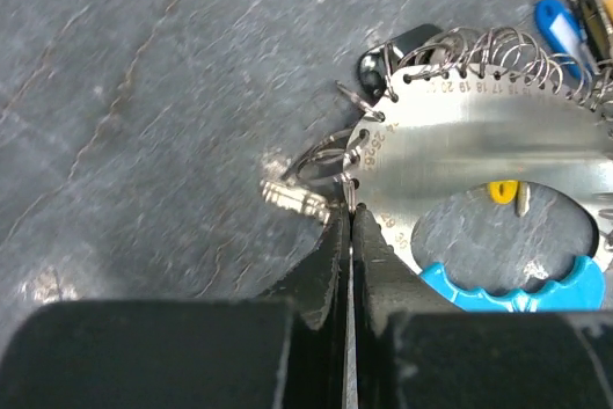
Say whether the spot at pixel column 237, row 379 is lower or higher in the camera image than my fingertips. lower
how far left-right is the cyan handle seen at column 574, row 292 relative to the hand right 102 millimeters
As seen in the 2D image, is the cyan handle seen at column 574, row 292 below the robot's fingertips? yes
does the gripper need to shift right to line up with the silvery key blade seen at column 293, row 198 no
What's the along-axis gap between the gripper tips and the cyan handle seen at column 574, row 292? 7 millimeters
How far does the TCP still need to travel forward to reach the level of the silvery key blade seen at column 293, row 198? 14 millimeters
